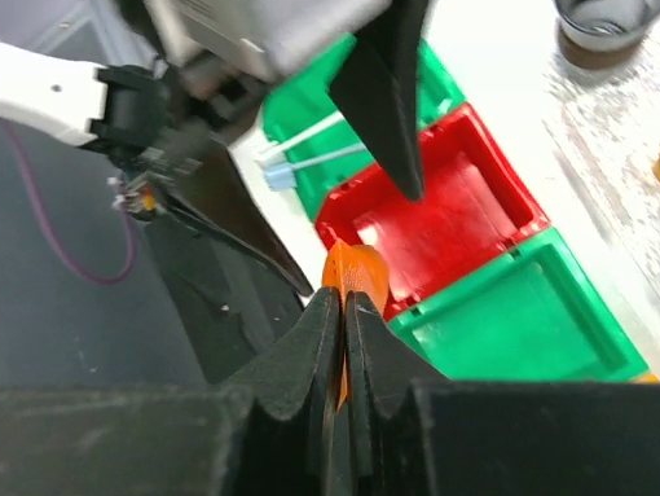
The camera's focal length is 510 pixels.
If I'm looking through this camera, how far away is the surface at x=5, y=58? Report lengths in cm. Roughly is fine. 39
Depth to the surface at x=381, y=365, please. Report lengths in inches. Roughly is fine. 3
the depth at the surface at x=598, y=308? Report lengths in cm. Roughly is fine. 36
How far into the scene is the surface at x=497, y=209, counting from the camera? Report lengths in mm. 463
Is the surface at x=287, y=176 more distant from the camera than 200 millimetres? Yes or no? Yes
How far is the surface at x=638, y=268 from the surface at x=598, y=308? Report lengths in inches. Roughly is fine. 4
